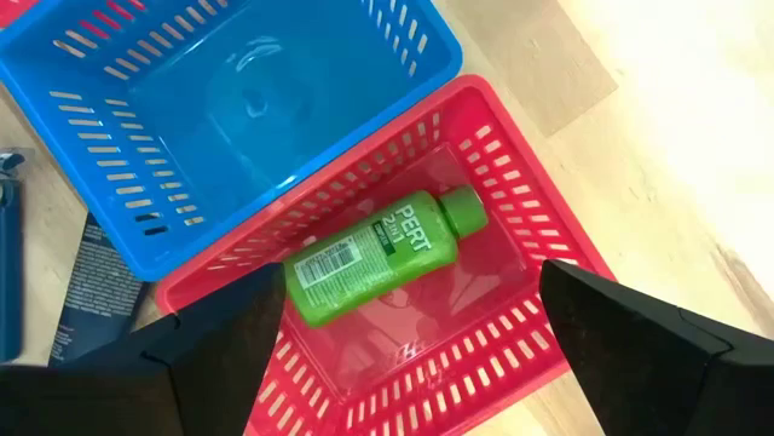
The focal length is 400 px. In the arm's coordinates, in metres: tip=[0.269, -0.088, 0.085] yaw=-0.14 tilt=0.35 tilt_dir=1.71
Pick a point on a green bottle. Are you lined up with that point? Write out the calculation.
Green bottle: pixel (381, 254)
Going straight down, the gripper lands at: (424, 253)
Error right in the image ~ -0.019 m
Error up in the image ~ -0.001 m
Image right, in the arm's axes = (cos(yaw), sin(yaw)) = (cos(-0.14), sin(-0.14)) = (0.990, -0.140)
Image up, in the arm's axes = (-sin(yaw), cos(yaw)) = (0.140, 0.990)
Move = error right * image right + error up * image up = -0.019 * (0.990, -0.140) + (-0.001) * (0.140, 0.990) = (-0.019, 0.002) m
Target = tip + move = (0.269, -0.088) + (-0.019, 0.002) = (0.250, -0.086) m
Distance to move = sqrt((-0.019)**2 + 0.002**2) = 0.019 m
Lined up (within 0.02 m)? 0.019 < 0.02, so yes
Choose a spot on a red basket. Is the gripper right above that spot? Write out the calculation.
Red basket: pixel (532, 236)
Going straight down, the gripper lands at: (424, 253)
Error right in the image ~ 0.050 m
Error up in the image ~ 0.007 m
Image right, in the arm's axes = (cos(yaw), sin(yaw)) = (cos(-0.14), sin(-0.14)) = (0.990, -0.140)
Image up, in the arm's axes = (-sin(yaw), cos(yaw)) = (0.140, 0.990)
Move = error right * image right + error up * image up = 0.050 * (0.990, -0.140) + 0.007 * (0.140, 0.990) = (0.050, 0.000) m
Target = tip + move = (0.269, -0.088) + (0.050, 0.000) = (0.319, -0.088) m
Distance to move = sqrt(0.050**2 + 0.000**2) = 0.050 m
Lined up (within 0.02 m)? 0.050 >= 0.02, so no
